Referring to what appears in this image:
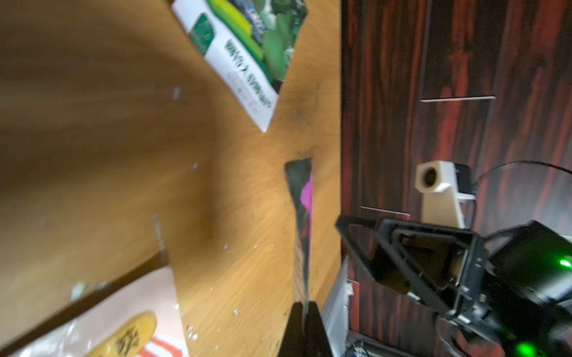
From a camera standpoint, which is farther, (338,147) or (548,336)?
(338,147)

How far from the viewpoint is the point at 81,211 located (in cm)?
11.1

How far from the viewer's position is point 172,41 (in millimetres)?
143

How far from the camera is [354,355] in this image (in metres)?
0.631

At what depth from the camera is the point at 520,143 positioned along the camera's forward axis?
1.193 feet

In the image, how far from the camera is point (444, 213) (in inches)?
8.83

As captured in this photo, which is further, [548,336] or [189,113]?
[548,336]

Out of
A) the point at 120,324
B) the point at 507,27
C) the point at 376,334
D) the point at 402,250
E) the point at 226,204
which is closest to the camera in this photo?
the point at 120,324

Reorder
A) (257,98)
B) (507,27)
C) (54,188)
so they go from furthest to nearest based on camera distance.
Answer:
(507,27), (257,98), (54,188)

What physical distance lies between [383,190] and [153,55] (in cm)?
49.1

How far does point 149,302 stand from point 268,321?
0.568 feet

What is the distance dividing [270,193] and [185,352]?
14.7cm

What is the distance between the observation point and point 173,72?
0.145 metres

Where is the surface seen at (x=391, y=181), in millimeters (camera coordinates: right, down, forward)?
(240, 7, 492)

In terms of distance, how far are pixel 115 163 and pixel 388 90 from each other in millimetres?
471

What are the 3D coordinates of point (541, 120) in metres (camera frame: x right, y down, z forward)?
(0.421, -0.090, 0.344)

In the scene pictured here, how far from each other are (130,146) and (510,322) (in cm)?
34.0

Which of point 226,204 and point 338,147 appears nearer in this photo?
point 226,204

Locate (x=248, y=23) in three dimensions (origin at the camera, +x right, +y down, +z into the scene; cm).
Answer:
(-3.2, -12.5, 20.0)

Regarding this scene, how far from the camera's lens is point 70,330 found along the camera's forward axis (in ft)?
0.362

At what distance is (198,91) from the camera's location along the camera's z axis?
162mm

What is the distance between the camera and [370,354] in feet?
2.066

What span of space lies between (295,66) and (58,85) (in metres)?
0.233
